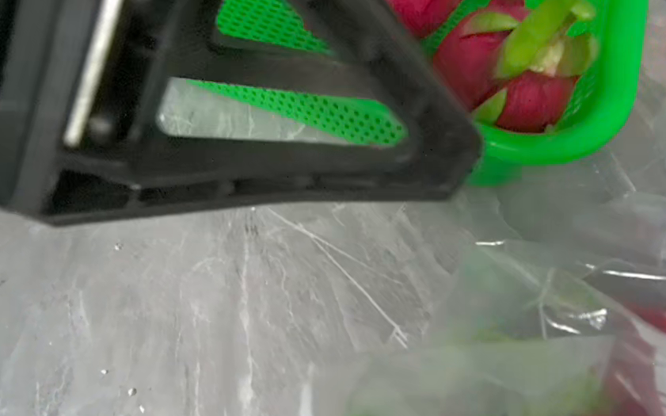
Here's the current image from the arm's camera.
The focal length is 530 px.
which is nearer, the spot at (x=449, y=138) or the spot at (x=437, y=324)
the spot at (x=449, y=138)
Guess how far the spot at (x=392, y=348) is from the lens. Answer in centimeters. A rough figure will do.
34 centimeters
Okay, the spot at (x=1, y=39) versus the spot at (x=55, y=318): which one's closer to the camera?
the spot at (x=1, y=39)
